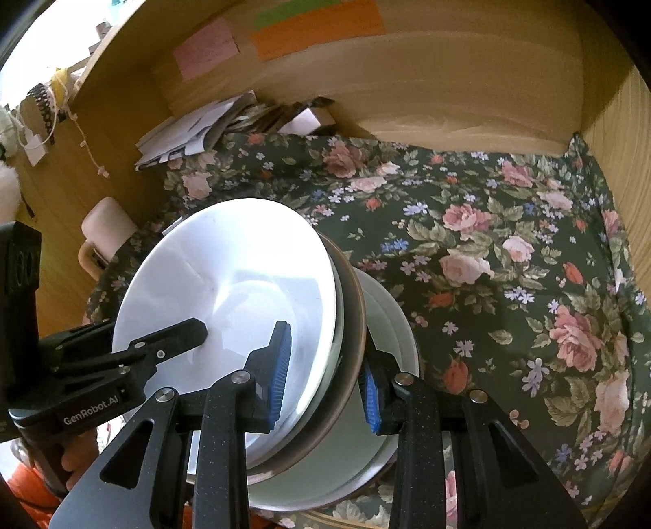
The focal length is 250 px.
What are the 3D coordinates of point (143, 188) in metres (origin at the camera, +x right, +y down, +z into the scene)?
(-0.347, -0.163, 0.393)

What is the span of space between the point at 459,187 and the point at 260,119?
11.80 inches

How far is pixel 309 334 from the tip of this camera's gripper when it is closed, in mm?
9

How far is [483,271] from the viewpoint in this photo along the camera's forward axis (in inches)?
7.48

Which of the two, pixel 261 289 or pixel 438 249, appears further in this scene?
pixel 438 249

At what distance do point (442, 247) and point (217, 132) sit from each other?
32.4 cm

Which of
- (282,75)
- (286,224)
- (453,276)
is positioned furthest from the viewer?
(282,75)

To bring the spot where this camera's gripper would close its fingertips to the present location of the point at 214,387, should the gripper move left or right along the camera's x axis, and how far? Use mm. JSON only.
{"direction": "left", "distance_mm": 34}

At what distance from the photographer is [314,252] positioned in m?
0.105

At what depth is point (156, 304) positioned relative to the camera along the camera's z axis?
0.145m

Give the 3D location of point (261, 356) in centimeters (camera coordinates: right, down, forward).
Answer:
(-2.2, 3.3, 9.0)

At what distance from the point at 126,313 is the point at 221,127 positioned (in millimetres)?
292

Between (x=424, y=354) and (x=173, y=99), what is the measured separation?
0.626 meters

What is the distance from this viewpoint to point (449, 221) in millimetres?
242

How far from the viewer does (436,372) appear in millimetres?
147

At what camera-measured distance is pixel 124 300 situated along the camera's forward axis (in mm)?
130

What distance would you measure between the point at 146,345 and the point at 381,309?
0.488ft

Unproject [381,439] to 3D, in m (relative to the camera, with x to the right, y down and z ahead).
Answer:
(0.034, 0.092, 0.112)

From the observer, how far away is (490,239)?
0.688ft

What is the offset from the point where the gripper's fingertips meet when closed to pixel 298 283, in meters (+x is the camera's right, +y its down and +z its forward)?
(-0.011, -0.029, 0.007)

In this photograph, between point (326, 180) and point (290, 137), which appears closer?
point (290, 137)

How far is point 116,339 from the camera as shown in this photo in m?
0.117

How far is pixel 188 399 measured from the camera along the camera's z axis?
0.068m

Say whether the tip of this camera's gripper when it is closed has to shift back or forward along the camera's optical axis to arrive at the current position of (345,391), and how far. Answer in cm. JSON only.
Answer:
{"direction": "back", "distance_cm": 4.7}

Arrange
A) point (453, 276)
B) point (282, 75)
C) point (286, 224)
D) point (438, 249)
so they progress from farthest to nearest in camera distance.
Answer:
point (282, 75)
point (438, 249)
point (453, 276)
point (286, 224)

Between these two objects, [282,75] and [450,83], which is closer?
[450,83]

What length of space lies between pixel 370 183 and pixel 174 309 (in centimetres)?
27.6
